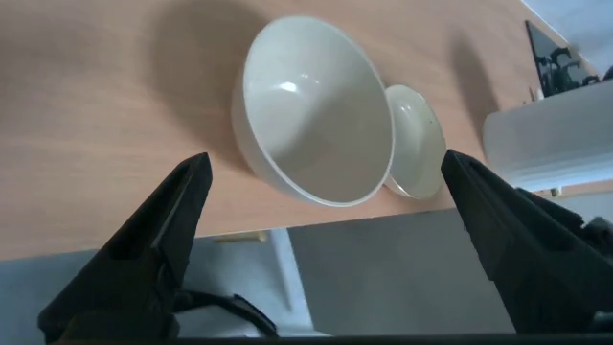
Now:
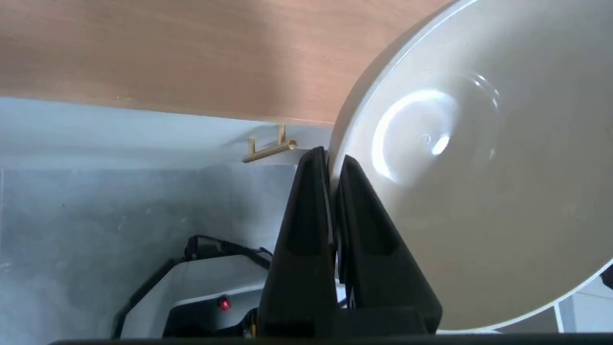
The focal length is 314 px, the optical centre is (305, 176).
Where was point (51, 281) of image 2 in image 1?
out of view
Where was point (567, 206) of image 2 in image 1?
hidden
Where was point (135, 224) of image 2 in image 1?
hidden
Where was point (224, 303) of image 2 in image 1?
out of view
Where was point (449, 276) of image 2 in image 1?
out of view
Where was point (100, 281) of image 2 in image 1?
out of view
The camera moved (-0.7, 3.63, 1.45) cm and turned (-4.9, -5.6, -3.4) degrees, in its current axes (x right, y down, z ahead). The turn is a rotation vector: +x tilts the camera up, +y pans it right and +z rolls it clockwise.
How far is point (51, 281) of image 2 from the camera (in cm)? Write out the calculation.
Same point in image 1: out of view, so can't triangulate
Depth ≈ 70.7 cm
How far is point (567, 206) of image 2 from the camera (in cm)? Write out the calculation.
Same point in image 1: hidden, so can't triangulate
Depth ≈ 15.6 cm
